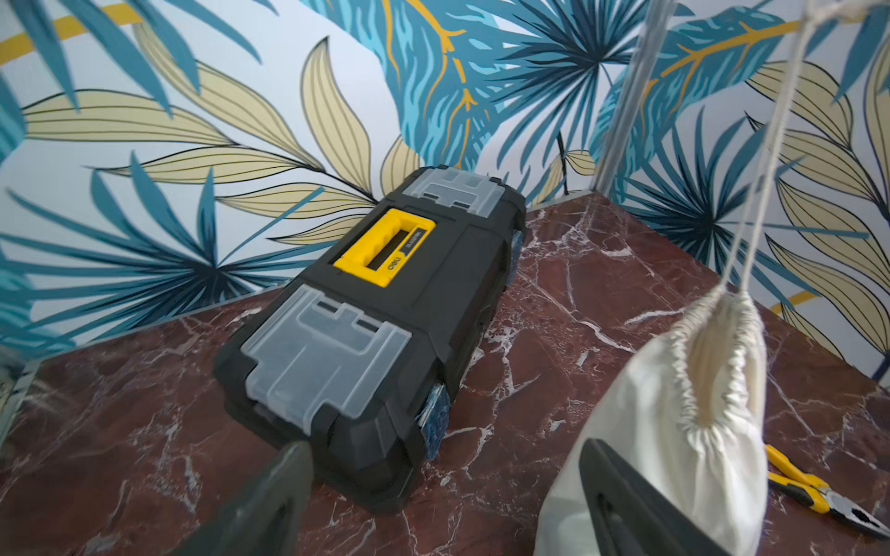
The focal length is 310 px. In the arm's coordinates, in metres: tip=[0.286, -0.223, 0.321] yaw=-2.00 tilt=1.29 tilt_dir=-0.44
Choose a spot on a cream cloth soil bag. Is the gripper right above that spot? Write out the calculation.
Cream cloth soil bag: at (712, 445)
Spot straight below the gripper: below the picture
Gap right in the picture ≈ 0.121 m
Gap up in the picture ≈ 0.019 m
Picture right, in the arm's axes = (cos(yaw), sin(yaw)) = (cos(-2.00), sin(-2.00)) = (-0.416, -0.909)
Picture up, in the arm's axes = (-sin(yaw), cos(yaw)) = (0.909, -0.416)
Move = gap right * picture right + gap up * picture up = 0.121 * (-0.416, -0.909) + 0.019 * (0.909, -0.416) = (-0.033, -0.118) m
New position = tip + move = (0.286, -0.223) + (-0.033, -0.118) = (0.253, -0.341) m
Length of the move = sqrt((-0.033)^2 + (-0.118)^2) = 0.123 m
Lined up (within 0.02 m)? 0.123 >= 0.02, so no
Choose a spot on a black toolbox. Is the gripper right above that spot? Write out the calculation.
Black toolbox: at (341, 371)
Spot straight below the gripper: below the picture
Gap right in the picture ≈ -0.080 m
Gap up in the picture ≈ 0.103 m
Picture right, in the arm's axes = (cos(yaw), sin(yaw)) = (cos(-2.00), sin(-2.00)) = (-0.416, -0.909)
Picture up, in the arm's axes = (-sin(yaw), cos(yaw)) = (0.909, -0.416)
Move = gap right * picture right + gap up * picture up = -0.080 * (-0.416, -0.909) + 0.103 * (0.909, -0.416) = (0.127, 0.030) m
New position = tip + move = (0.286, -0.223) + (0.127, 0.030) = (0.413, -0.193) m
Length of the move = sqrt(0.127^2 + 0.030^2) = 0.130 m
Lined up (within 0.02 m)? 0.130 >= 0.02, so no
